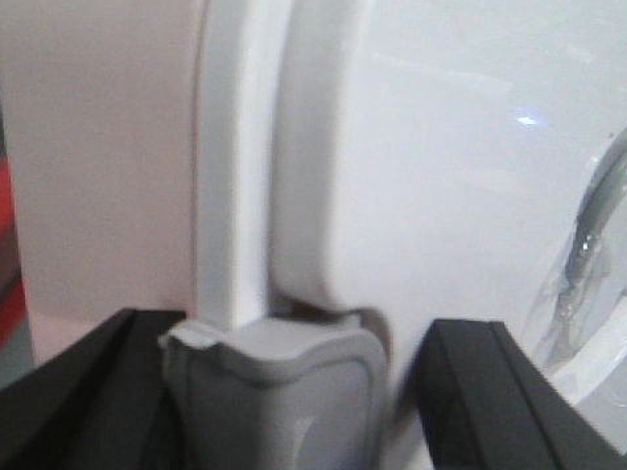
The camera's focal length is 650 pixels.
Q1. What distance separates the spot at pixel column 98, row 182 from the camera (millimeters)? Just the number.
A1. 100

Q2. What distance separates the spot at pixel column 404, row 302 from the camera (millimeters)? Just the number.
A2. 108

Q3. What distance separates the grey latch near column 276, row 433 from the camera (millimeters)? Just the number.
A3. 87

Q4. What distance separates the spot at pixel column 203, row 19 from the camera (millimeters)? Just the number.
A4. 79

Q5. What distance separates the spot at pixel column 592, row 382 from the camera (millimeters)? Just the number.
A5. 272

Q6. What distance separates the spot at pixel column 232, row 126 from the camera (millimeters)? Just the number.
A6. 83

